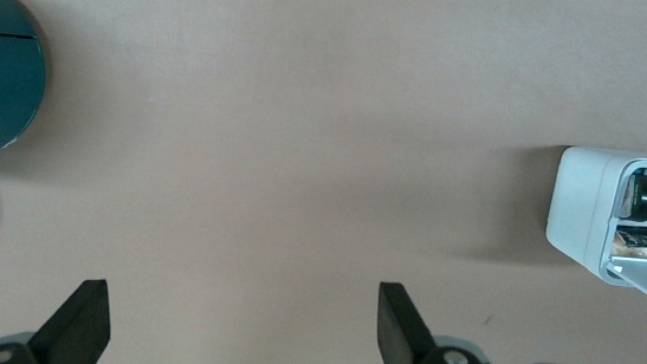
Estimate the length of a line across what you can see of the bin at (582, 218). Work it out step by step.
True span: about 15.6 cm
Edge pixels: (596, 148), (596, 275)
Span in pixels = 275 - 148 = 127 px
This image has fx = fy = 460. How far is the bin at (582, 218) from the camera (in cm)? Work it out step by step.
Depth = focal length * true span / span in pixels = 460 * 15.6 / 127 = 56.5 cm
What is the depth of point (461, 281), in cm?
65.1
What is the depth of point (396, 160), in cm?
62.2
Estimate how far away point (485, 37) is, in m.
0.596
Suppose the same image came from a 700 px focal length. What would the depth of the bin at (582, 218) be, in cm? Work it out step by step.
Depth = focal length * true span / span in pixels = 700 * 15.6 / 127 = 86.0 cm
